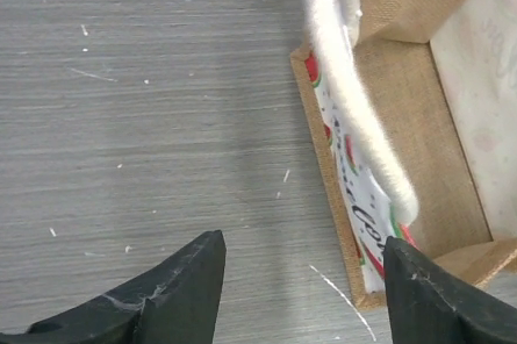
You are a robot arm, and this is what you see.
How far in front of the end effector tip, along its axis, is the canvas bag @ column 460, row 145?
roughly 20.5 cm
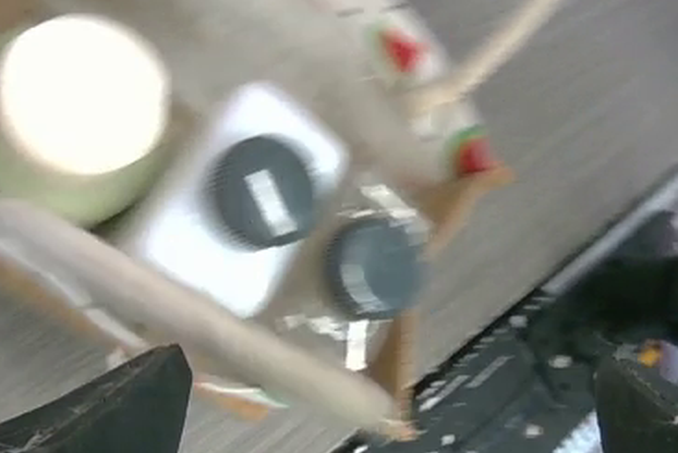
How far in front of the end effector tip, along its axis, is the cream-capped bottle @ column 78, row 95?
roughly 9.7 cm
